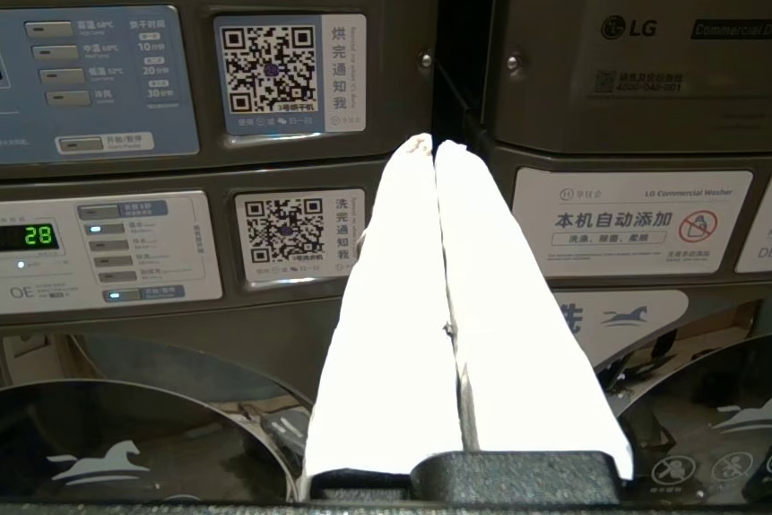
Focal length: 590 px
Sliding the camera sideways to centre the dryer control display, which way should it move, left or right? Left.
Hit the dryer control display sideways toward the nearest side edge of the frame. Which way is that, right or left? Left.
